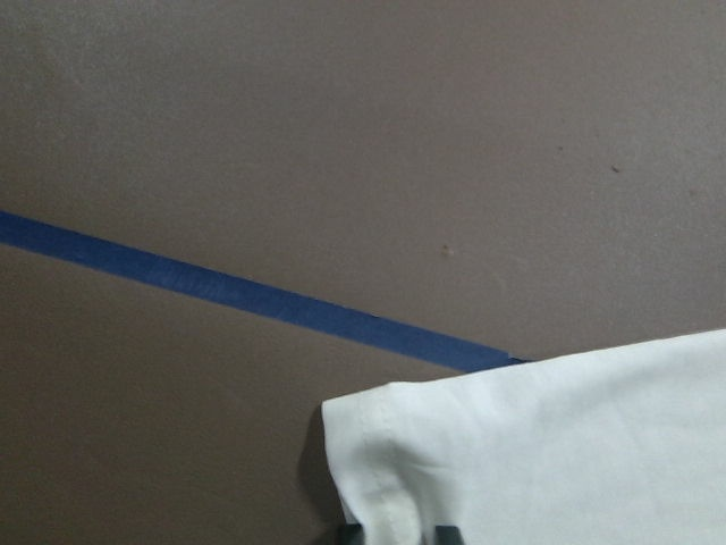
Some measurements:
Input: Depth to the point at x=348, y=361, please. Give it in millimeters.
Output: 165 millimeters.
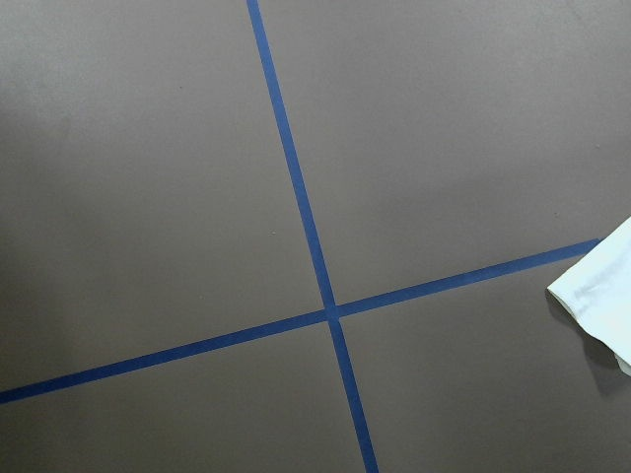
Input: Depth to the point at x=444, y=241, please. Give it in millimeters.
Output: 390 millimeters.
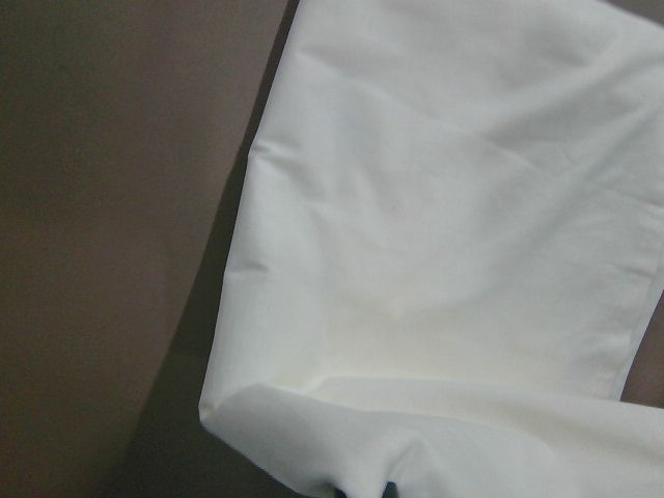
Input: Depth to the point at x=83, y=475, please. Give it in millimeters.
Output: 274 millimeters.
